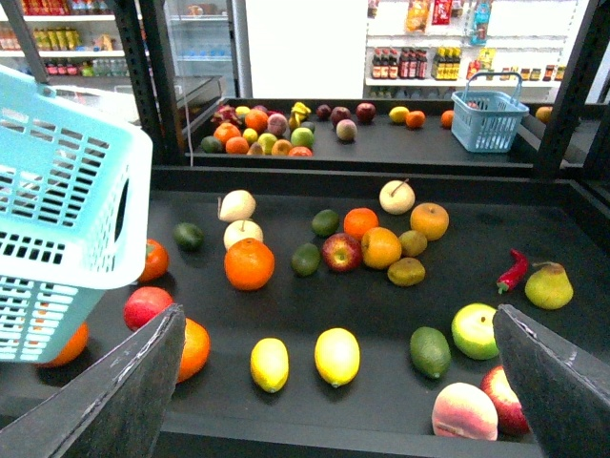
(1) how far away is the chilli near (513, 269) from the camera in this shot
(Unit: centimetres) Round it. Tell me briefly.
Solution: About 76 cm.
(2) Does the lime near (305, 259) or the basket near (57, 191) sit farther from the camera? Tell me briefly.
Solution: The lime is deeper.
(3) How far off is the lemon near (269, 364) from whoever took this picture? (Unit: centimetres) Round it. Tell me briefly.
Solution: 55 cm, roughly.
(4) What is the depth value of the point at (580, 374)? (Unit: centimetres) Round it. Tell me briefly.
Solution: 7 cm or so.
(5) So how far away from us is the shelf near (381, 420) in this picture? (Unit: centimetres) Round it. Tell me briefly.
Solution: 52 cm from the camera.
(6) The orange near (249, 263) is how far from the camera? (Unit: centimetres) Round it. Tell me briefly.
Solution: It's roughly 71 cm from the lens.
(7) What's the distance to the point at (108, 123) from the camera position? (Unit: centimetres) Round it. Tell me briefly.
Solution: The point at (108, 123) sits about 49 cm away.
